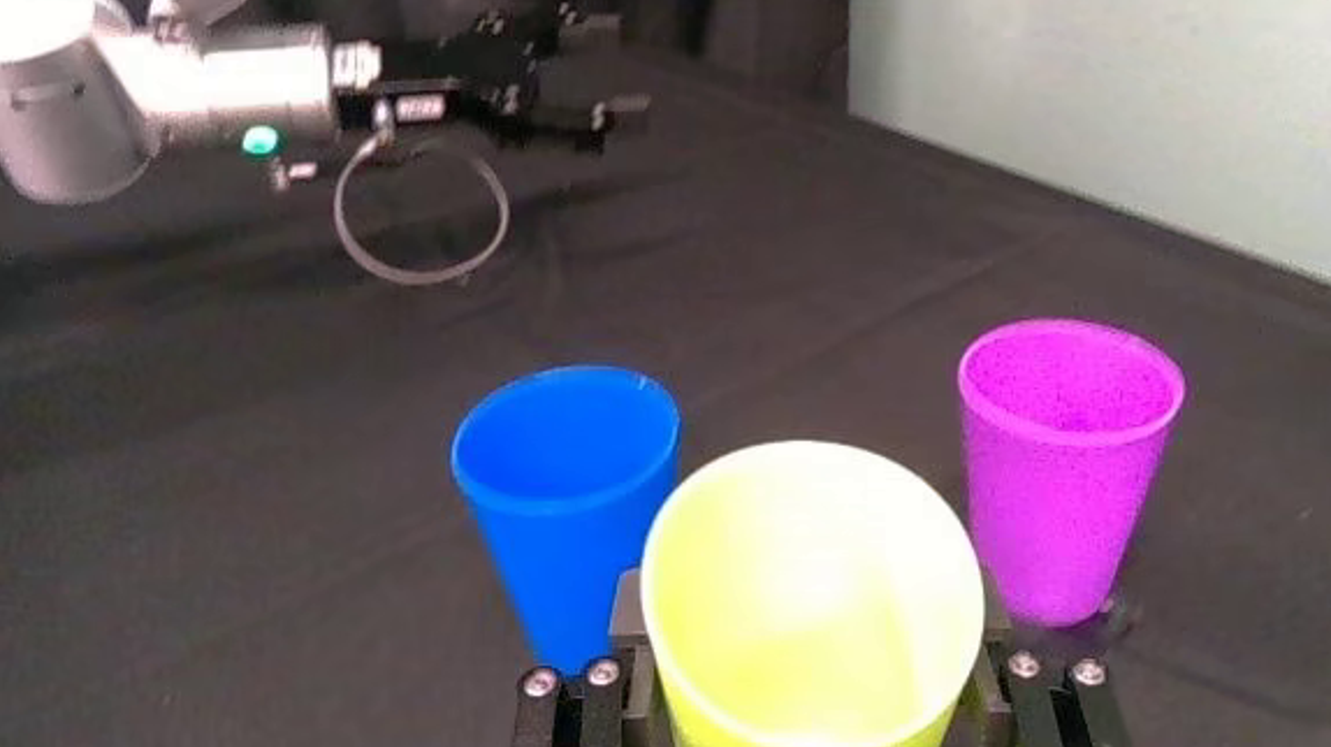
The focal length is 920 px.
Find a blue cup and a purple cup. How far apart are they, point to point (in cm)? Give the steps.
Blue cup: pixel (564, 458), depth ~ 29.4 cm
Purple cup: pixel (1070, 402), depth ~ 30.7 cm
Difference across the image ~ 16.8 cm
Depth difference = 30.7 - 29.4 = 1.3 cm
Straight-line distance = sqrt(difference across the image**2 + depth difference**2) = sqrt(16.8**2 + 1.3**2) = 16.9 cm
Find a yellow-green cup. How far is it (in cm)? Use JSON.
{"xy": [812, 592], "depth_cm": 18.1}
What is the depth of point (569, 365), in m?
0.44
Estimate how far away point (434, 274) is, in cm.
52.0
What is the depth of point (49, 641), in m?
0.31
